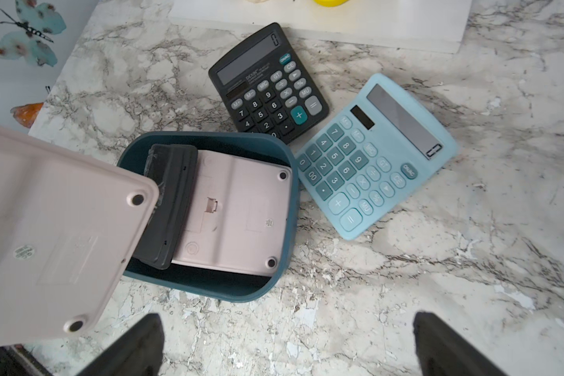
### If the light blue calculator at pixel 383,145 started tipping sideways toward the black calculator at pixel 270,95, which side of the light blue calculator at pixel 383,145, left or right as the camera sees it, would need a brace?
left

### If a person looks straight into the lens, is the light blue calculator at pixel 383,145 on their right side relative to the black calculator at pixel 270,95?
no

